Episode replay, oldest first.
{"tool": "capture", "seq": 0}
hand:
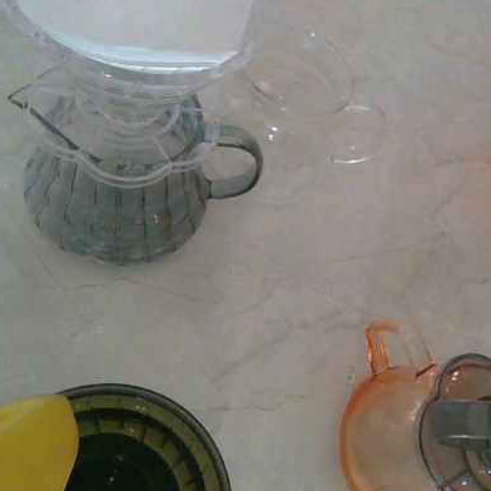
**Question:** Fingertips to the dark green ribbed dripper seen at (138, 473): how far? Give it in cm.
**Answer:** 17.0

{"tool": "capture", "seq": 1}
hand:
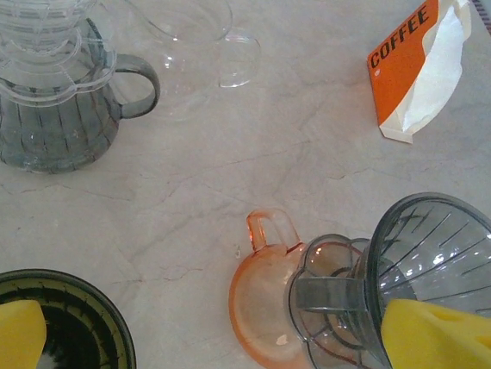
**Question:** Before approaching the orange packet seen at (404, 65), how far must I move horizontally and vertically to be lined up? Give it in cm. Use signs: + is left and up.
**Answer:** (-23.0, 3.2)

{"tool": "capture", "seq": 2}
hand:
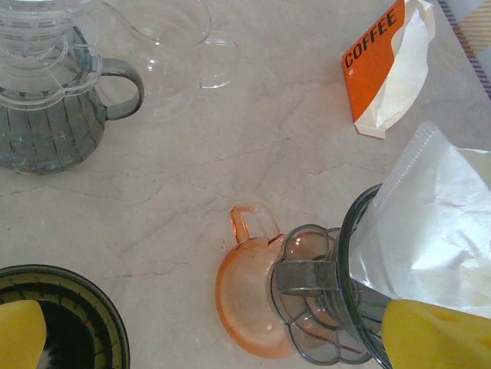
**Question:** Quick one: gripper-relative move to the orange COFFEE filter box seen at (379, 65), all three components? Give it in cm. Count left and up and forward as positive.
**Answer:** (-20.9, 3.0, 37.2)

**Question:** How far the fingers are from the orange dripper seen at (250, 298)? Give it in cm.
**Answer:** 22.5

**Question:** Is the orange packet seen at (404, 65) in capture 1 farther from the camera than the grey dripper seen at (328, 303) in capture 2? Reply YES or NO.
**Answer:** YES.

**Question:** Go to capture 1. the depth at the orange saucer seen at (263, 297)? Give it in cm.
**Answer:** 29.4

